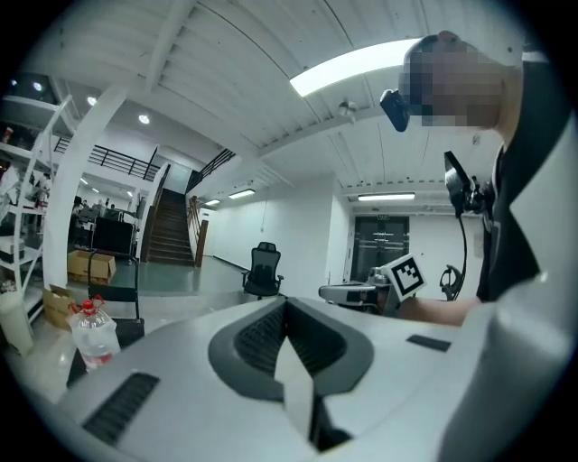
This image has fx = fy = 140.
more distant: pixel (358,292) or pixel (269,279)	Pixel (269,279).
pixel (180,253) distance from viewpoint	3.1 m.
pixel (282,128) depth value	1.8 m.
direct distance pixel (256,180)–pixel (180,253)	2.9 m.
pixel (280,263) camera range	3.2 m.
